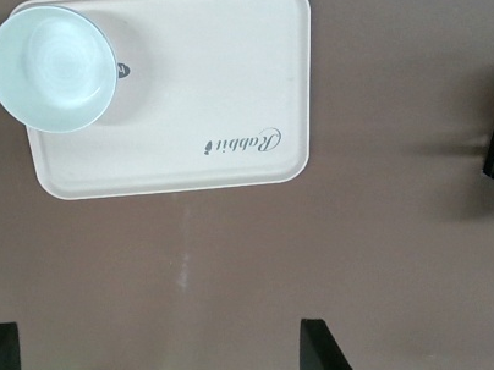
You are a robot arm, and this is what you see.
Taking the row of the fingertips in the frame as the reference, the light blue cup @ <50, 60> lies above it.
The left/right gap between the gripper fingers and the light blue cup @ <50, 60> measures 13.2 centimetres to the left.
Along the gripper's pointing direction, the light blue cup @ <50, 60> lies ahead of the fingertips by 32.3 centimetres.
